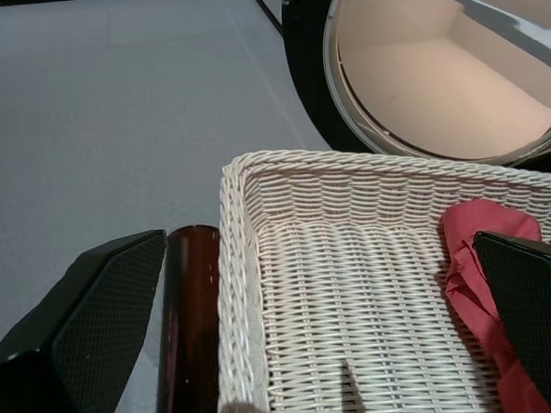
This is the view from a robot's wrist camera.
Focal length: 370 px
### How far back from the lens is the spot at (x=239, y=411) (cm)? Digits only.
16.5

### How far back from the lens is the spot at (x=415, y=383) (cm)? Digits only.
24.5

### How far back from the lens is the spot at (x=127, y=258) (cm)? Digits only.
8.6

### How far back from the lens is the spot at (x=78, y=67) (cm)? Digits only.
109.1

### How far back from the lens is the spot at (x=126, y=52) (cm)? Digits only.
115.1

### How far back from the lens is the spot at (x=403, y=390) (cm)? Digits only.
24.0

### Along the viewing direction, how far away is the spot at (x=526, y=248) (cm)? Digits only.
8.5

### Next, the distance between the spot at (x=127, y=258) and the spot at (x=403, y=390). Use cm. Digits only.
22.4

